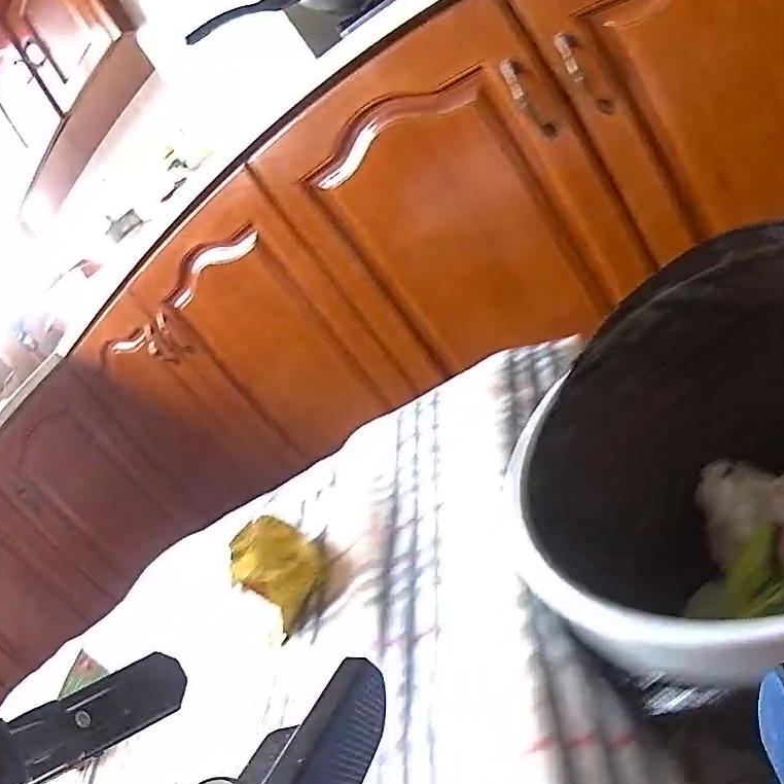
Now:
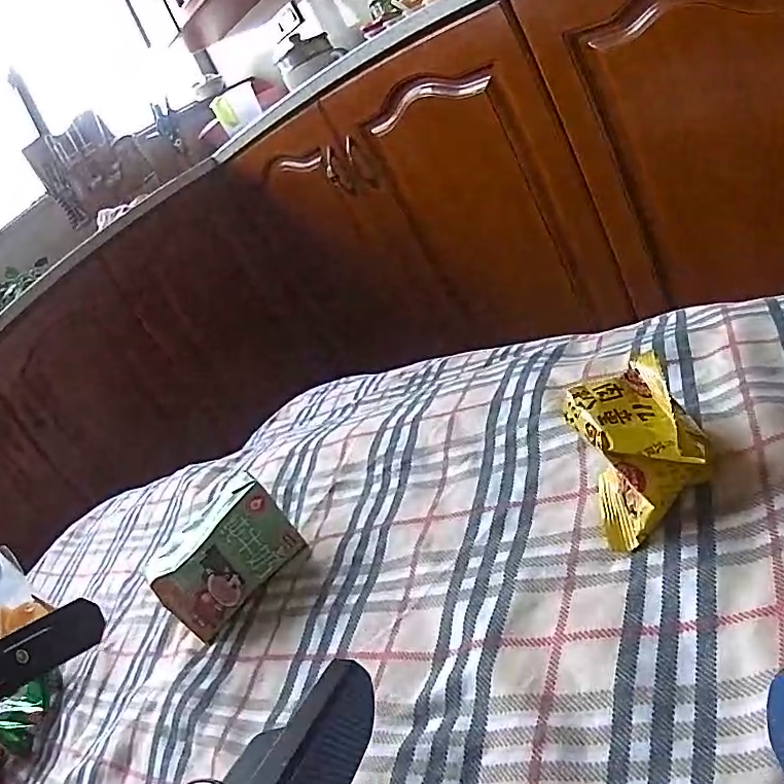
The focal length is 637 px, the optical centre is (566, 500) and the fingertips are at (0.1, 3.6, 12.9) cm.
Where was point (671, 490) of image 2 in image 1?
[298, 594]
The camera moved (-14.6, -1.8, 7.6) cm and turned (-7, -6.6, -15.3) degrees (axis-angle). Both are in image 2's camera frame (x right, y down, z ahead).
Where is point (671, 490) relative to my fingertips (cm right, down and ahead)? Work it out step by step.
Same point in image 1: (298, 594)
Lens distortion: too large to triangulate
Depth ≈ 23.0 cm
Right of the camera = (x − centre x) × depth / focal length = (671 − 566) × 23.0 / 637 = 3.8 cm
Down from the camera = (y − centre y) × depth / focal length = (490 − 500) × 23.0 / 637 = -0.4 cm
From the fingertips = (right, down, depth) − fingertips = (3.8, -0.4, 23.0) − (0.1, 3.6, 12.9) = (3.7, -4.0, 10.1) cm
Is that point where the fingertips would close? no
